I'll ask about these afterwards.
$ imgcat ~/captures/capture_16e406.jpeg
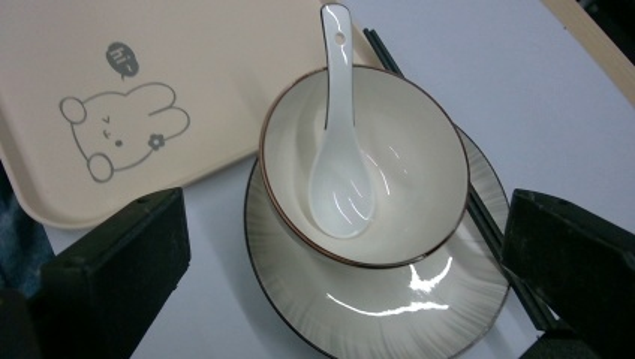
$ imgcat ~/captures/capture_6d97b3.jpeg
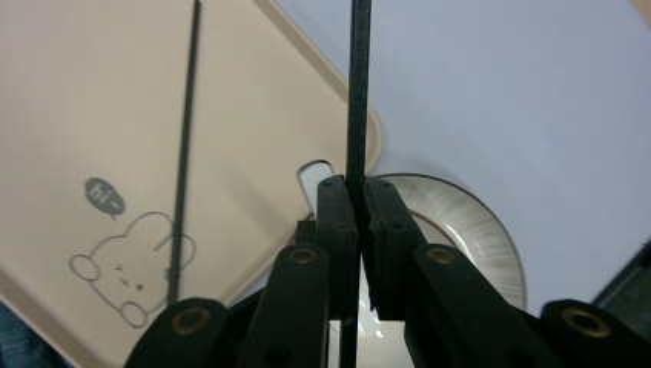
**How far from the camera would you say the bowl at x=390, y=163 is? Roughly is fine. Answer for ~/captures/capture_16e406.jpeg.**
roughly 227 millimeters

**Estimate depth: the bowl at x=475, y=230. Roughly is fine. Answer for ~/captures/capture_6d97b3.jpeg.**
roughly 247 millimeters

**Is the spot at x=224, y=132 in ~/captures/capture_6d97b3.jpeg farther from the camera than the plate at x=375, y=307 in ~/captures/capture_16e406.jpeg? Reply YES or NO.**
YES

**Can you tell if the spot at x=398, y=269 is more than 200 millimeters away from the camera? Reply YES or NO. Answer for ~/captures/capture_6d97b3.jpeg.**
NO

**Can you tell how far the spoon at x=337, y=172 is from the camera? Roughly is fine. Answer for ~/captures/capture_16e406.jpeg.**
roughly 206 millimeters

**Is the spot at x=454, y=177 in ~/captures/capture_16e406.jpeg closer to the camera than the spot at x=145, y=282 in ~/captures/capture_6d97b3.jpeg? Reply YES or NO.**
YES

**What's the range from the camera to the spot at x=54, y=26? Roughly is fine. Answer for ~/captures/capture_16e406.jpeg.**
roughly 239 millimeters

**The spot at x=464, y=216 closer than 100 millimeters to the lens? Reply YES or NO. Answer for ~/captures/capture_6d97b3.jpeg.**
NO

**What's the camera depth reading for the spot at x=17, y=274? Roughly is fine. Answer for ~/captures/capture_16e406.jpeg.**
roughly 185 millimeters

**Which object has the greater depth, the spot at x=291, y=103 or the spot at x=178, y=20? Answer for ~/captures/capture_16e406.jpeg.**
the spot at x=178, y=20

